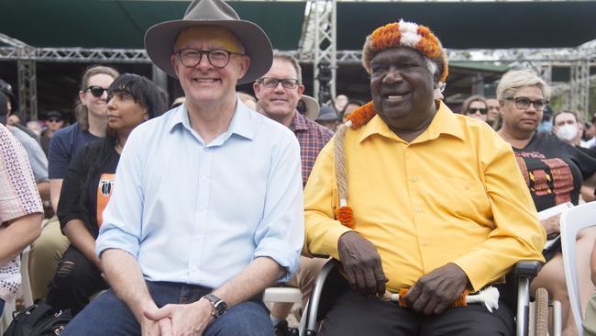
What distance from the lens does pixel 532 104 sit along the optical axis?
3.79 meters

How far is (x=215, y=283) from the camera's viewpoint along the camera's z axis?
2266mm

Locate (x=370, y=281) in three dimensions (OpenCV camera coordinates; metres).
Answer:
(0.30, 0.46, 2.34)

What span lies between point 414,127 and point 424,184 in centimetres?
30

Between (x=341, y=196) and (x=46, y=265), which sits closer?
(x=341, y=196)

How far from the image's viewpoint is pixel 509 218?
2.47 meters

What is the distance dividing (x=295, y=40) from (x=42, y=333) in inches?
453

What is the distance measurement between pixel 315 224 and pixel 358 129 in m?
0.53

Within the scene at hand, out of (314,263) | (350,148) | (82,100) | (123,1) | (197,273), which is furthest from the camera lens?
(123,1)

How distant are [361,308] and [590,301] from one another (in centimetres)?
85

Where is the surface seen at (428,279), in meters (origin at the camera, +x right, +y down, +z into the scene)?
(0.52, 0.44, 2.28)

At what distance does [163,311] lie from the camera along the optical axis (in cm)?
204

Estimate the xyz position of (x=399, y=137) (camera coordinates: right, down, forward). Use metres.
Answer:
(0.47, -0.14, 2.67)

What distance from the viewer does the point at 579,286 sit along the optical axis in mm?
2645

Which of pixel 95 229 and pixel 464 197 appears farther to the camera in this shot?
pixel 95 229

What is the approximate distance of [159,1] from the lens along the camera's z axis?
437 inches

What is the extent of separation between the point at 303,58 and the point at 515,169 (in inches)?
358

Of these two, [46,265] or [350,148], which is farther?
[46,265]

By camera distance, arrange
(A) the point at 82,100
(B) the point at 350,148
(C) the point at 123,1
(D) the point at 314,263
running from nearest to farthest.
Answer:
(B) the point at 350,148
(D) the point at 314,263
(A) the point at 82,100
(C) the point at 123,1

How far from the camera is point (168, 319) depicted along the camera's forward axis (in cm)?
203

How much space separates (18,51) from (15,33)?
0.50 meters

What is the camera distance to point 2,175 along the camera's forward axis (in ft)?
7.66

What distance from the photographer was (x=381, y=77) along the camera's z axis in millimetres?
2631
